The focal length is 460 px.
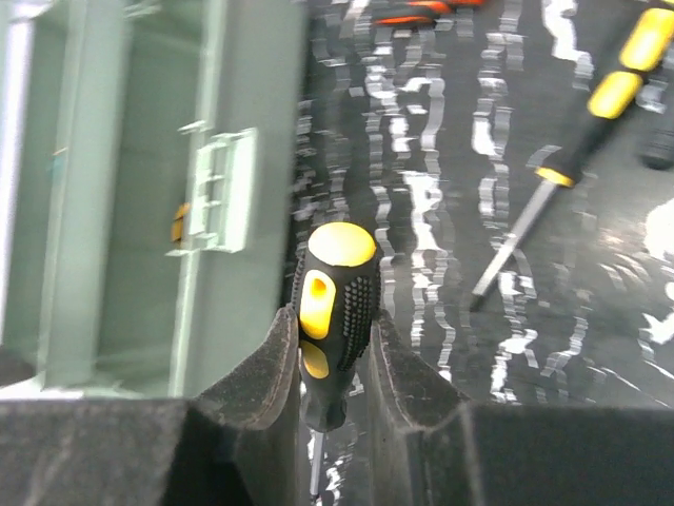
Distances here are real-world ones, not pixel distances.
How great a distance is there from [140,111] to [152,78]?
0.136 ft

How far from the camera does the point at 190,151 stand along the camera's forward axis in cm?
55.6

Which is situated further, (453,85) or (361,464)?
(361,464)

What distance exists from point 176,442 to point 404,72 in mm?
368

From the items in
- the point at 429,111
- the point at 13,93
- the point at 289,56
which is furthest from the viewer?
the point at 13,93

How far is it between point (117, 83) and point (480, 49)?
1.085 ft

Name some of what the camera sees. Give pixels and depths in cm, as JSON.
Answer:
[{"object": "black-and-yellow screwdriver", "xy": [337, 279], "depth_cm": 12.4}]

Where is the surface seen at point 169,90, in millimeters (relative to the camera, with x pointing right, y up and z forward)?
(-197, 191, 538)

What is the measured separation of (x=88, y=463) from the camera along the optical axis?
0.031 m

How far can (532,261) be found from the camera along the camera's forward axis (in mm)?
284

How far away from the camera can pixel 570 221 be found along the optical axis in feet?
0.888

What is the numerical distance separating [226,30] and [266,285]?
21.4 cm

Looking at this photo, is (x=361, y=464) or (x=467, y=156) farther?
(x=361, y=464)

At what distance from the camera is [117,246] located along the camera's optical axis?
52.0 centimetres

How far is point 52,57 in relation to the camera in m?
0.513

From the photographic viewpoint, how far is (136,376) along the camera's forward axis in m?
0.506

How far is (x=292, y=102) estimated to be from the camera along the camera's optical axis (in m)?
0.423

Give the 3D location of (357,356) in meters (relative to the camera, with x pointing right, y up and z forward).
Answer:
(0.006, -0.032, 0.141)
